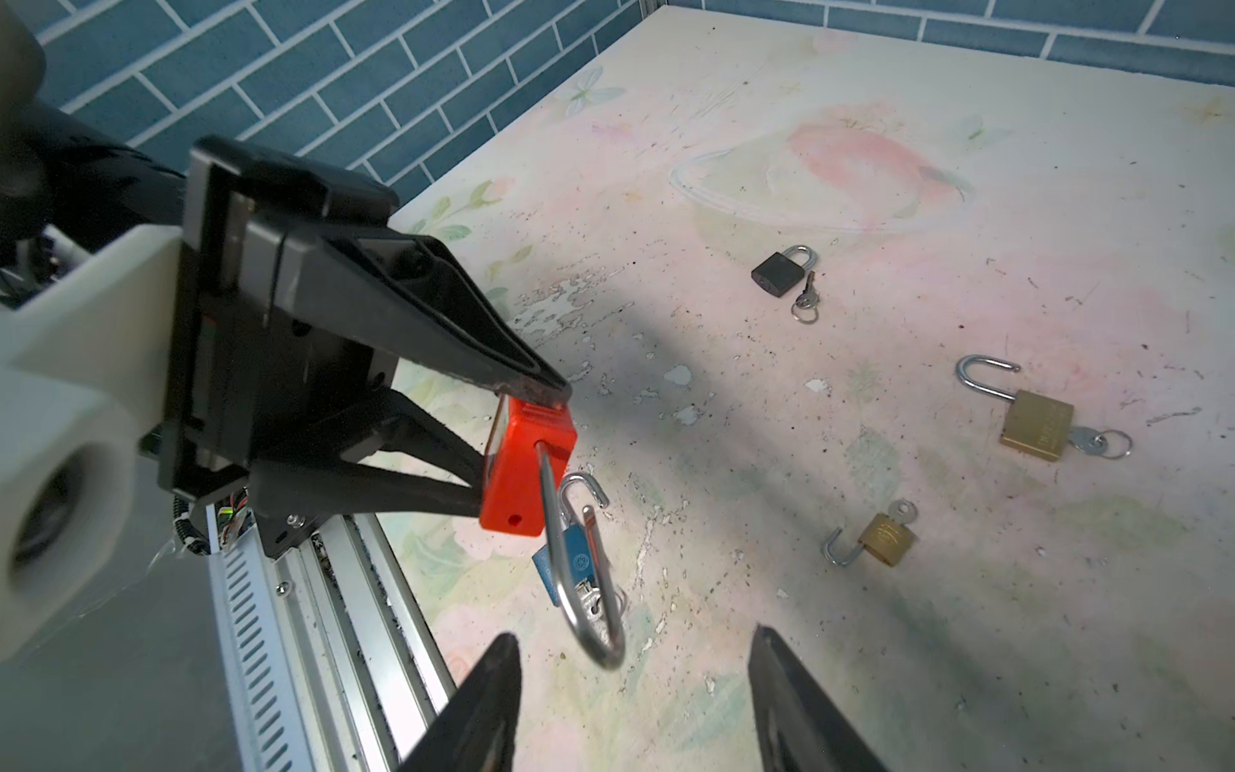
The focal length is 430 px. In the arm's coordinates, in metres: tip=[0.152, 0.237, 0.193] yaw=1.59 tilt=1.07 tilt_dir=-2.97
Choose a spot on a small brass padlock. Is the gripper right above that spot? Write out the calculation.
Small brass padlock: at (885, 538)
Spot straight below the gripper: (709, 687)
Gap right in the image ≈ 0.107 m
Gap up in the image ≈ 0.066 m
Image right, in the arm's axes = (cos(yaw), sin(yaw)) = (cos(1.59), sin(1.59)) = (-0.019, 1.000)
Image up, in the arm's axes = (-sin(yaw), cos(yaw)) = (-1.000, -0.019)
Move = gap right × image right + gap up × image up = 0.107 × (-0.019, 1.000) + 0.066 × (-1.000, -0.019) = (-0.068, 0.106) m
Goal = tip + move = (0.152, 0.237) + (-0.068, 0.106) = (0.084, 0.343) m
Length of the move = √((-0.068)² + 0.106²) = 0.126 m
Lined up (within 0.02 m)? 0.126 ≥ 0.02, so no
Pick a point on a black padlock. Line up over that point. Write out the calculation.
Black padlock: at (779, 271)
Spot straight below the gripper: (709, 687)
Gap right in the image ≈ 0.088 m
Gap up in the image ≈ 0.271 m
Image right, in the arm's axes = (cos(yaw), sin(yaw)) = (cos(1.59), sin(1.59)) = (-0.019, 1.000)
Image up, in the arm's axes = (-sin(yaw), cos(yaw)) = (-1.000, -0.019)
Move = gap right × image right + gap up × image up = 0.088 × (-0.019, 1.000) + 0.271 × (-1.000, -0.019) = (-0.273, 0.083) m
Goal = tip + move = (0.152, 0.237) + (-0.273, 0.083) = (-0.121, 0.320) m
Length of the move = √((-0.273)² + 0.083²) = 0.285 m
Lined up before moving (within 0.02 m)? 0.285 ≥ 0.02, so no
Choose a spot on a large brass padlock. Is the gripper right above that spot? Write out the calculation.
Large brass padlock: at (1036, 425)
Spot straight below the gripper: (709, 687)
Gap right in the image ≈ 0.204 m
Gap up in the image ≈ 0.120 m
Image right, in the arm's axes = (cos(yaw), sin(yaw)) = (cos(1.59), sin(1.59)) = (-0.019, 1.000)
Image up, in the arm's axes = (-sin(yaw), cos(yaw)) = (-1.000, -0.019)
Move = gap right × image right + gap up × image up = 0.204 × (-0.019, 1.000) + 0.120 × (-1.000, -0.019) = (-0.124, 0.202) m
Goal = tip + move = (0.152, 0.237) + (-0.124, 0.202) = (0.028, 0.439) m
Length of the move = √((-0.124)² + 0.202²) = 0.237 m
Lined up (within 0.02 m)? 0.237 ≥ 0.02, so no
